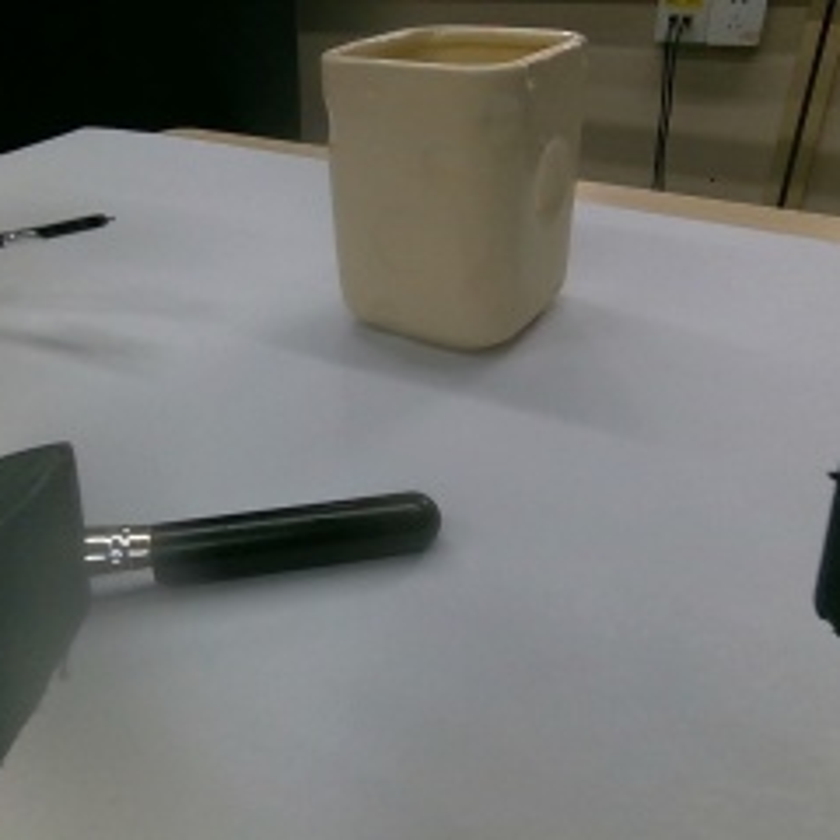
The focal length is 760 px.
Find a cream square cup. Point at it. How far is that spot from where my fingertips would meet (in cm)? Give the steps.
Where the fingertips would meet: pixel (440, 462), depth ≈ 11.2 cm
Cream square cup: pixel (449, 96), depth ≈ 24.8 cm
Ahead = object depth - fingertip depth = 24.8 - 11.2 = 13.6 cm
Right of the fingertips ≈ 1.4 cm
Down from the fingertips ≈ -11.2 cm
Total distance = sqrt(ahead^2 + right^2 + down^2) = sqrt(13.6^2 + 1.4^2 + (-11.2)^2) = 17.7 cm
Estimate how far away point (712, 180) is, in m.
1.418
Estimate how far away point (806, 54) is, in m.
1.250
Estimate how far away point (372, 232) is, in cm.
29.4
